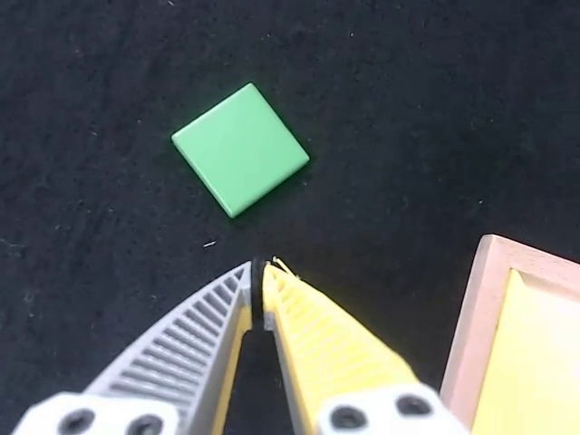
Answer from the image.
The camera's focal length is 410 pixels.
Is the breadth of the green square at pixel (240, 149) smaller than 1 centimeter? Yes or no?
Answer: No
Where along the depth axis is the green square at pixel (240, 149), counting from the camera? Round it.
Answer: Approx. 0.14 meters
